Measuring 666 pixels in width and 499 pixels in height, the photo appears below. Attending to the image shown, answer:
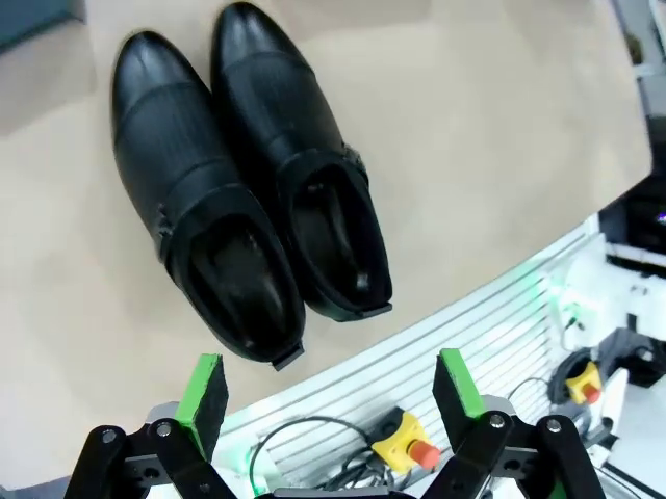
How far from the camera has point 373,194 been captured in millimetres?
350

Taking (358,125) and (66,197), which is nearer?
(66,197)

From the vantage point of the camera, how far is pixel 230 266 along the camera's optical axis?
0.757 feet

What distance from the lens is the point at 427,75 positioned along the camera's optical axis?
35.6 cm

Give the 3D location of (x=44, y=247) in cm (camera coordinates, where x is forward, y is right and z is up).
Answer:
(24.7, -23.8, 0.6)

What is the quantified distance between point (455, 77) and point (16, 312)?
493 mm

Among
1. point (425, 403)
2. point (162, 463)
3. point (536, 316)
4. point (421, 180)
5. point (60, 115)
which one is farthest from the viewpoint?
point (536, 316)

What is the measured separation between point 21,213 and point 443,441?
72.5 cm

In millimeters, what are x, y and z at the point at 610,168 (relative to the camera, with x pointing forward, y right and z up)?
(511, 475, 148)

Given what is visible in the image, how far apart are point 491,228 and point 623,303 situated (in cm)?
39.3

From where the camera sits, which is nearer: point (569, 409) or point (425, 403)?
point (425, 403)

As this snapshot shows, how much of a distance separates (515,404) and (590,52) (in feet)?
2.322

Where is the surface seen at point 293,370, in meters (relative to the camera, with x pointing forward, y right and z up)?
(0.343, -0.036, -0.109)

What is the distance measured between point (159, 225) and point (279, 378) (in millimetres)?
190

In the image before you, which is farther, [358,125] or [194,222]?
[358,125]

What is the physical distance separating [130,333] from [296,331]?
15.6 cm

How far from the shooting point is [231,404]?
12.68 inches

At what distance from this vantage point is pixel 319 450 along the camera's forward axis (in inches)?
20.93

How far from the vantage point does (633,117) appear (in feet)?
1.767

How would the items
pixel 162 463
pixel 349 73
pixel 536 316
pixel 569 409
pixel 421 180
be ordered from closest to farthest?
pixel 162 463 → pixel 349 73 → pixel 421 180 → pixel 536 316 → pixel 569 409

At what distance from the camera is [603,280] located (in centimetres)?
60.8

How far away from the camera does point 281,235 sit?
243mm

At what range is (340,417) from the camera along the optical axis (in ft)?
1.766
